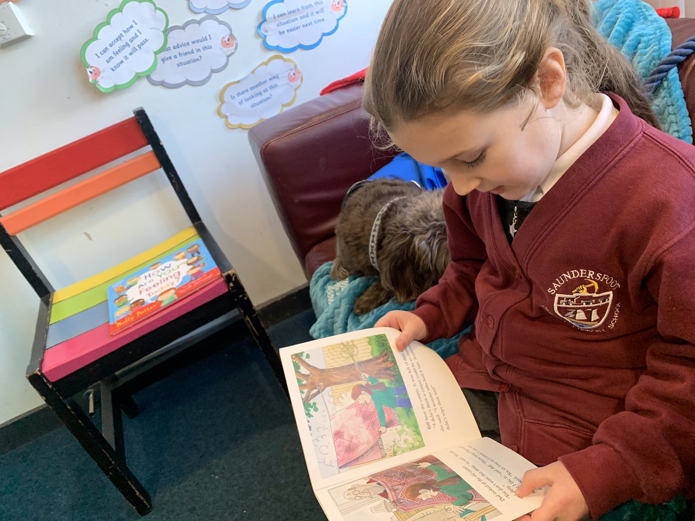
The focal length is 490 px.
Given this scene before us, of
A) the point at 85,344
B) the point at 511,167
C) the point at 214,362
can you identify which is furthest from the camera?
the point at 214,362

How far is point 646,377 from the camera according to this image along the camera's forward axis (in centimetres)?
58

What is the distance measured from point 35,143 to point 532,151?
4.40ft

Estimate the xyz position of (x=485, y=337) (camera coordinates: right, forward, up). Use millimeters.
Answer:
(213, 756, -119)

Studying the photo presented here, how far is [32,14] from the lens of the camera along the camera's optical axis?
1235 millimetres

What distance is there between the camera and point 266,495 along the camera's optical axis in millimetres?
1281

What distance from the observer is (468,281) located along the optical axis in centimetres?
88

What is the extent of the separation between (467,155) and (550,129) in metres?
0.10

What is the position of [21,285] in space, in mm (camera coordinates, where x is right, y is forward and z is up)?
(-982, 1478, -74)

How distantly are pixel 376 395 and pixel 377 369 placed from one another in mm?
46

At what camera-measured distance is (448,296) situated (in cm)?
89

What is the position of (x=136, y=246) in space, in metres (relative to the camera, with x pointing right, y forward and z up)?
(-0.68, 1.57, 0.04)

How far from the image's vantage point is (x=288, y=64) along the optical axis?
1.52 meters

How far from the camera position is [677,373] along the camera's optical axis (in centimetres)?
54

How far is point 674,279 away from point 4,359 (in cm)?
180

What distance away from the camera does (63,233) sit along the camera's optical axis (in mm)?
1466

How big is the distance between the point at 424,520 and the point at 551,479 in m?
0.16

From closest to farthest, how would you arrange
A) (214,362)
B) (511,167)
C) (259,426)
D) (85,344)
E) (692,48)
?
(511,167) < (692,48) < (85,344) < (259,426) < (214,362)

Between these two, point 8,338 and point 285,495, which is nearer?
point 285,495

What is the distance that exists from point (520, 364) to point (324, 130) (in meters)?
0.82

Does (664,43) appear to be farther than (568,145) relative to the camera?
Yes

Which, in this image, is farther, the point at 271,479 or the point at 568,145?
the point at 271,479

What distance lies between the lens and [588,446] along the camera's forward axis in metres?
0.63
